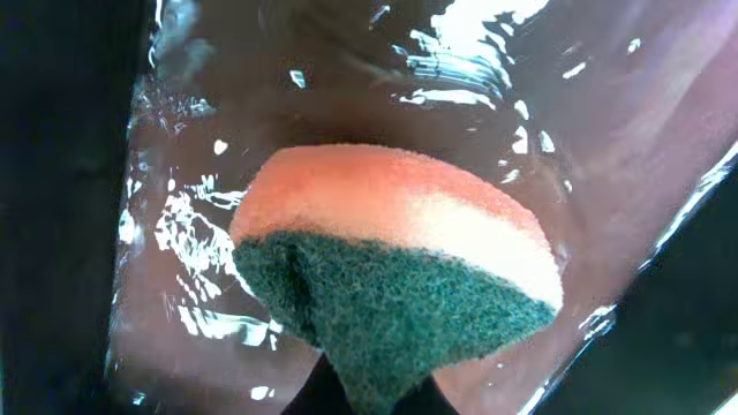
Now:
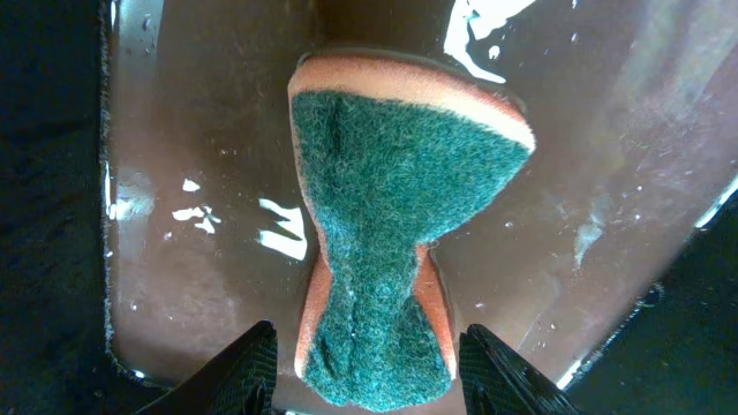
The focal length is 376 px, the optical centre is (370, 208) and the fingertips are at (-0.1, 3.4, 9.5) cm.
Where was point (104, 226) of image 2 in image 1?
[116, 268]
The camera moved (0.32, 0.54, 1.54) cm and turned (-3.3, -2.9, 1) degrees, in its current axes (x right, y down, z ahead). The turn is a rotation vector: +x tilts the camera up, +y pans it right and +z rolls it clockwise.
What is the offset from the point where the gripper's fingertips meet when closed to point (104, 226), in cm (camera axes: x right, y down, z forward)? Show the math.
Same point in image 1: (116, 268)
Lens distortion: small
With the camera's turn undone = (116, 268) rotated by (3.3, 2.9, -1) degrees = (145, 249)
Parallax in x = 145 - 104 = 41 px
Pixels from centre = 145 - 370 = -225 px
Depth = (focal length × move right - pixels from centre × move ahead) / parallax = (376 × 0.32 - (-225) × 1.54) / 41 = (120.32 - (-346.5)) / 41 = 466.82 / 41 = 11.4 cm
Right of the camera = (x - centre x) × depth / focal length = (104 - 370) × 11.4 / 376 = -8.1 cm
Down from the camera = (y - centre y) × depth / focal length = (226 - 208) × 11.4 / 376 = 0.5 cm
From the fingertips = (right, down, depth) - fingertips = (-8.1, 0.5, 11.4) - (-0.1, 3.4, 9.5) = (-8.0, -2.9, 1.9) cm
Between the fingers? no
